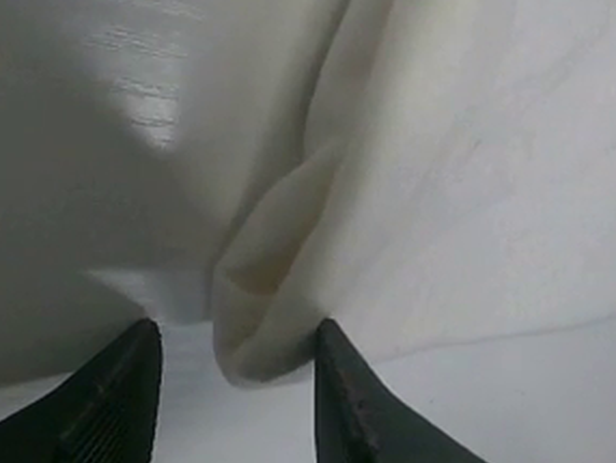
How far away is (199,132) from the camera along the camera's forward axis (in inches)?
5.08

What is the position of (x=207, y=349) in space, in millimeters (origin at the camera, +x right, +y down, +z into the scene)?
(-19, 23, 160)

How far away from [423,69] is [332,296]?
4.5cm

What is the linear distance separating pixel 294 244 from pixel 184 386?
0.127 ft

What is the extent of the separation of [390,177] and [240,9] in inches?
1.51

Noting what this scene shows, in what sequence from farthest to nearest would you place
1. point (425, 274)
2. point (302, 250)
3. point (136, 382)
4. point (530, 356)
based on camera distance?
1. point (530, 356)
2. point (425, 274)
3. point (302, 250)
4. point (136, 382)

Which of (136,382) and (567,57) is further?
(567,57)

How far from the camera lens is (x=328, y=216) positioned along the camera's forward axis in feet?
0.463

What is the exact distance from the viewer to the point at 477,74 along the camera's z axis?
142mm

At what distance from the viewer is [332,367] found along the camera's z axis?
120mm

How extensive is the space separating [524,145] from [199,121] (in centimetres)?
7.3

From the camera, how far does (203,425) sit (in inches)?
6.83

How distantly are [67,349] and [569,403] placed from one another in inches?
8.41

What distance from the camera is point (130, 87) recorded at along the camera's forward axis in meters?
0.117

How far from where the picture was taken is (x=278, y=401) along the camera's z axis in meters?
0.186

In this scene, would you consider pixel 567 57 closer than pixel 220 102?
No

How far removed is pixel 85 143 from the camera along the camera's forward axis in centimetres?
11.7

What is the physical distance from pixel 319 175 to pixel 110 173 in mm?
35

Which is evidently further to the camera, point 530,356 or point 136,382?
point 530,356

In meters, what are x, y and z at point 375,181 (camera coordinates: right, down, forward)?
(0.011, -0.008, 0.139)

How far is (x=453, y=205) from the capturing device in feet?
0.542

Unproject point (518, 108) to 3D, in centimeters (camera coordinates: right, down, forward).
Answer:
(3.9, -2.3, 16.0)

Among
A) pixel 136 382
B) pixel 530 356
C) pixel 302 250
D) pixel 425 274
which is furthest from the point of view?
pixel 530 356
